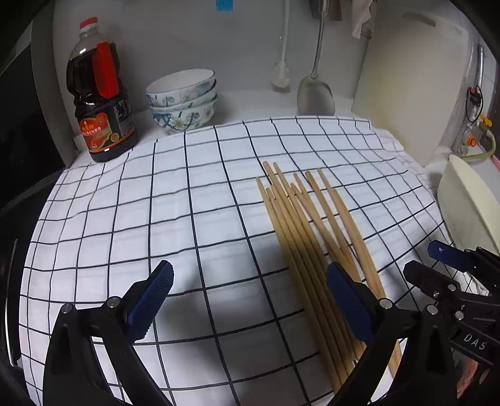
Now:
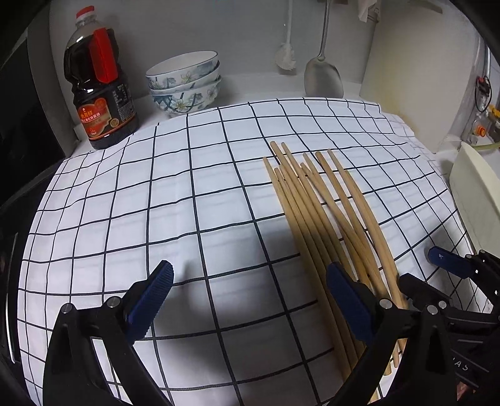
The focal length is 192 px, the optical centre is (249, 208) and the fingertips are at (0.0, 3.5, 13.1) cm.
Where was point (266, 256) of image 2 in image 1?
[258, 270]
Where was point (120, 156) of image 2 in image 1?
[121, 171]
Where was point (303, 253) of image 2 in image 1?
[291, 267]
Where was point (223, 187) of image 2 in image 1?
[219, 206]
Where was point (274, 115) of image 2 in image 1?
[267, 134]
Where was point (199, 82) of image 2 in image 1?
[197, 102]
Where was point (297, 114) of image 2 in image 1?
[289, 133]
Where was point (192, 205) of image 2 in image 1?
[190, 222]
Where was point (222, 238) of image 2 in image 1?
[218, 253]
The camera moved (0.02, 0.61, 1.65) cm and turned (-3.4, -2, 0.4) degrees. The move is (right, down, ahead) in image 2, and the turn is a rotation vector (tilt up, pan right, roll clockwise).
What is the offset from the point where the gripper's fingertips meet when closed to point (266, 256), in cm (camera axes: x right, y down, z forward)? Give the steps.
Same point in image 1: (258, 270)
Lens distortion: small
Without the rotation = (258, 270) rotated by (3.4, 2, -0.4) degrees = (265, 258)
Shift in y = 258 − 256 = 2 px, too small to triangulate
Estimated depth ≈ 14.1 cm
Right of the camera = (x − centre x) × depth / focal length = (266 − 249) × 14.1 / 192 = 1.2 cm
Down from the camera = (y − centre y) × depth / focal length = (256 − 208) × 14.1 / 192 = 3.5 cm
Offset = (right, down, depth) − fingertips = (1.2, 3.5, 14.1) − (0.0, 3.5, 13.1) = (1.2, 0.0, 1.0) cm
Is that point where the fingertips would close? maybe
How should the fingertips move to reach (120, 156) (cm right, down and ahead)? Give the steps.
Same point in image 1: (121, 171)
Lens distortion: too large to triangulate
Estimated depth ≈ 20.6 cm
Right of the camera ≈ -17.3 cm
Down from the camera ≈ -7.0 cm
Offset = (right, down, depth) − fingertips = (-17.3, -7.0, 20.6) − (0.0, 3.5, 13.1) = (-17.3, -10.5, 7.5) cm
Is that point where the fingertips would close? no
